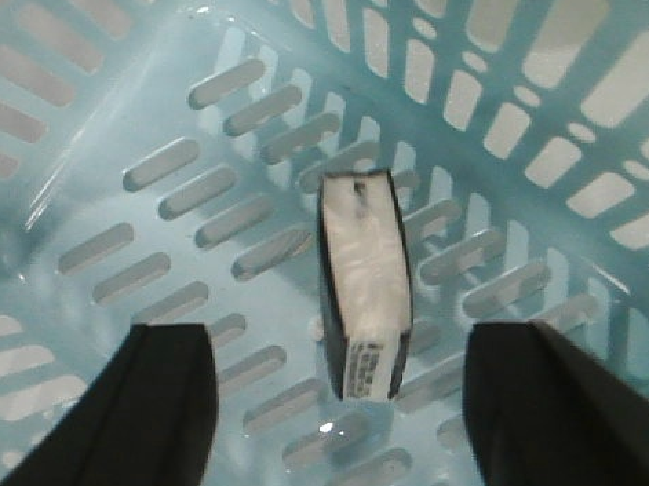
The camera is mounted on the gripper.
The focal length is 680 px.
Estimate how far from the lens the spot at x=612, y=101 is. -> 6.9 in
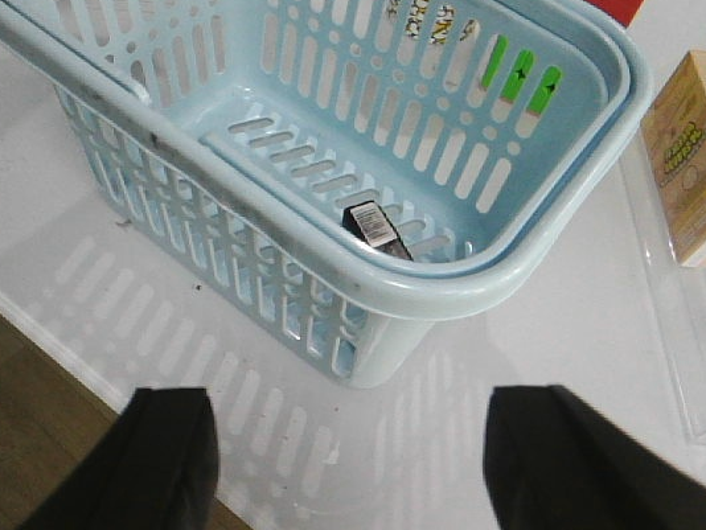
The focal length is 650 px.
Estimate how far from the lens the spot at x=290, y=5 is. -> 18.5 in
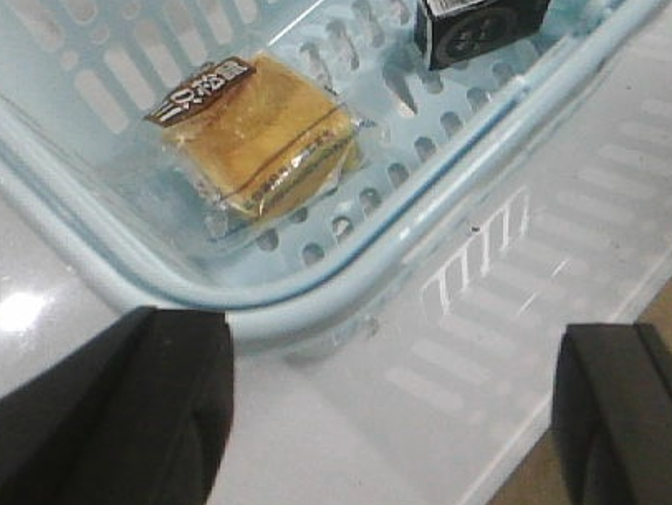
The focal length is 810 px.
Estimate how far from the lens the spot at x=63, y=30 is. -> 14.8 in
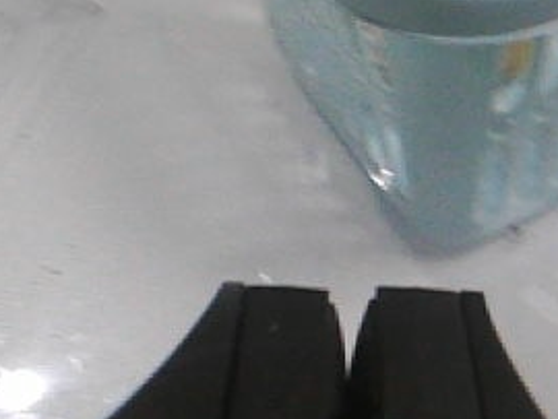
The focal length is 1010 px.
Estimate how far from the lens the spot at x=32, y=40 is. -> 21.3 in
